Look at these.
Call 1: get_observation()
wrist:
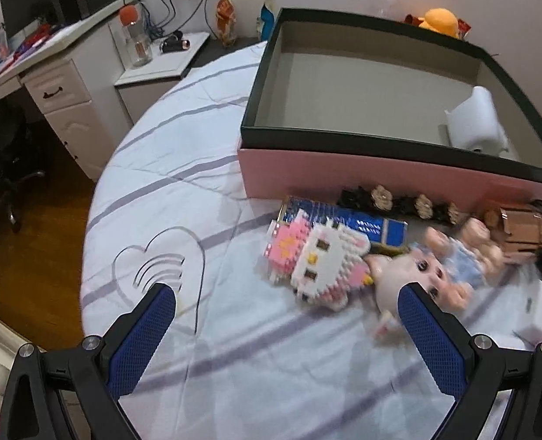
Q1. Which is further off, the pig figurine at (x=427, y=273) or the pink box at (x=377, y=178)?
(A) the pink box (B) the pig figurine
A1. A

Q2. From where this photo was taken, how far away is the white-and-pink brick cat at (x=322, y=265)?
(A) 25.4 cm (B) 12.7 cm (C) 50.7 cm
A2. B

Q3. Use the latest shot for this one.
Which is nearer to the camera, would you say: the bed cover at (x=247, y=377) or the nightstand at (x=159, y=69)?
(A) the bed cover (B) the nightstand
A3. A

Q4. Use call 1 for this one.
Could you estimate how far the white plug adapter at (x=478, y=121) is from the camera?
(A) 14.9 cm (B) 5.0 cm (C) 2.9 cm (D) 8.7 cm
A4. A

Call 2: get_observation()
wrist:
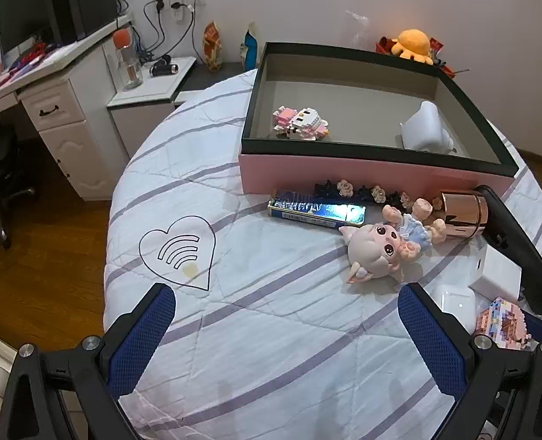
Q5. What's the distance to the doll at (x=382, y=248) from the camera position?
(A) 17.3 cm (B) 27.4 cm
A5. A

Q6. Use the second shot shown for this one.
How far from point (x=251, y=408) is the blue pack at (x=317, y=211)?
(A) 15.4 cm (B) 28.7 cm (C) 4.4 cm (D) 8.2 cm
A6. A

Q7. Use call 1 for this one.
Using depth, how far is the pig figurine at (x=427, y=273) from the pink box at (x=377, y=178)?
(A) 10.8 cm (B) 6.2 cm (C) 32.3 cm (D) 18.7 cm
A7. B

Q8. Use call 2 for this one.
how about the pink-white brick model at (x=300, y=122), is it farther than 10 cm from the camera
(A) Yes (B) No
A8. A

